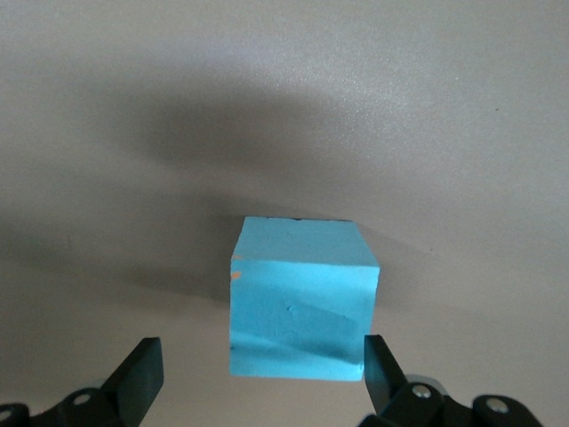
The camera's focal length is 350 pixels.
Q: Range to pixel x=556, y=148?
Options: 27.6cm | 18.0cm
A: 18.0cm
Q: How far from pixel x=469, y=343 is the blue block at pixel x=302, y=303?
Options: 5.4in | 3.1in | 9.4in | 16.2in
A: 5.4in
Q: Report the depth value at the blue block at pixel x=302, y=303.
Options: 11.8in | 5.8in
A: 5.8in
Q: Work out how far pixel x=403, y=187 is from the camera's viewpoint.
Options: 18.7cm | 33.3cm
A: 18.7cm
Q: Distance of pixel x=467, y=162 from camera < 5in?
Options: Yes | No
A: No
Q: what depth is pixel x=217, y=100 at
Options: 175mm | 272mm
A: 175mm
